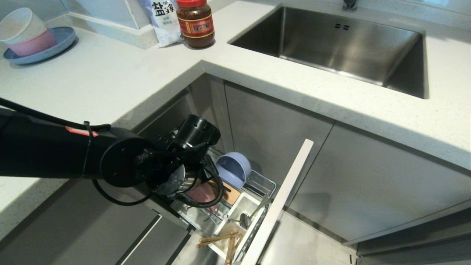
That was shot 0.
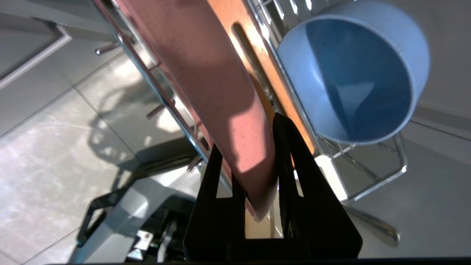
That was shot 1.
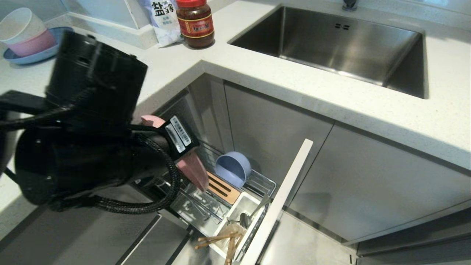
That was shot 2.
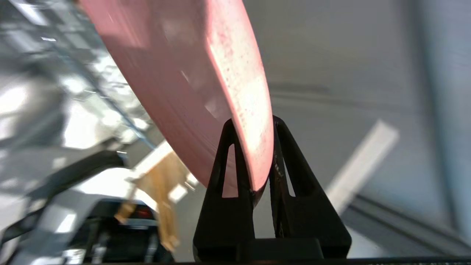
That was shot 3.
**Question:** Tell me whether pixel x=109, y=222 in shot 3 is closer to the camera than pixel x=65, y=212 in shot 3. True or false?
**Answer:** False

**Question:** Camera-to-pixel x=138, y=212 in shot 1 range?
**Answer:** Close to 58.9 cm.

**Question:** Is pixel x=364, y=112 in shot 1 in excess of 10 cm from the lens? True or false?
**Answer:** True

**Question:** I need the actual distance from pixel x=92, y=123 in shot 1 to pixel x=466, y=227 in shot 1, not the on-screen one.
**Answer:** Somewhere around 84.6 cm.

